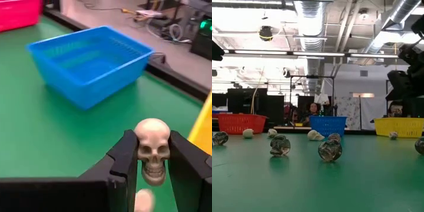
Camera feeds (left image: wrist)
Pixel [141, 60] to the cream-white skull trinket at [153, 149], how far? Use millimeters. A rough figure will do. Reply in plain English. ~211 mm
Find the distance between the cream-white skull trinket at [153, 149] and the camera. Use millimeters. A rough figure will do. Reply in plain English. Around 91 mm.
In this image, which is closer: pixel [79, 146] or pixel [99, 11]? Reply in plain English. Pixel [79, 146] is the nearer one.
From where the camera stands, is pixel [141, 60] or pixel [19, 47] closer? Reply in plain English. Pixel [141, 60] is closer to the camera.
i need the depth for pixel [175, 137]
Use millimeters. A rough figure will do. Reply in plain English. Estimated at 89 mm.
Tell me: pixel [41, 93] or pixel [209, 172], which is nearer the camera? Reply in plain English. Should be pixel [209, 172].
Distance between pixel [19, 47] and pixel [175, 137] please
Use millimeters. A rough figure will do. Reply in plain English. approx 360 mm
